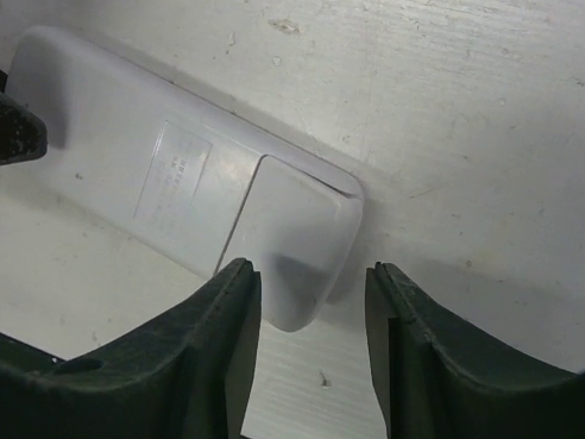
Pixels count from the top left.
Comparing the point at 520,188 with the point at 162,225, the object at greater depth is the point at 162,225.
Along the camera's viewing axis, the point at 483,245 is 0.160 metres out.
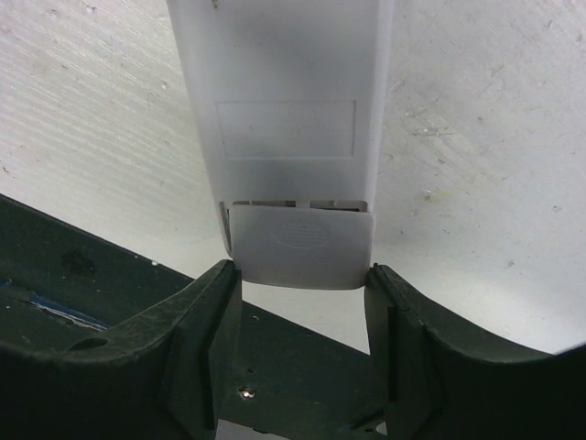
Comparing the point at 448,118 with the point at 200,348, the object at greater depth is the point at 448,118.
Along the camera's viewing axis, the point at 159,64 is 0.120 metres out.
